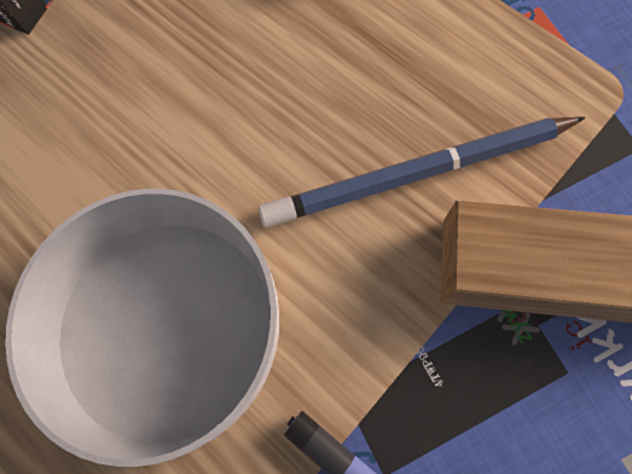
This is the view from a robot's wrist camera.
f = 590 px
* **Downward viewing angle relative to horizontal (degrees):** 75
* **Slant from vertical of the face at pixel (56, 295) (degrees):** 8
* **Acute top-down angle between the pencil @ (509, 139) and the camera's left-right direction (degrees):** 17
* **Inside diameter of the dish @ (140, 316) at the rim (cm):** 9
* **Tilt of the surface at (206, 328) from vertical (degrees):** 90
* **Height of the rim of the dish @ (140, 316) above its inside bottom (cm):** 3
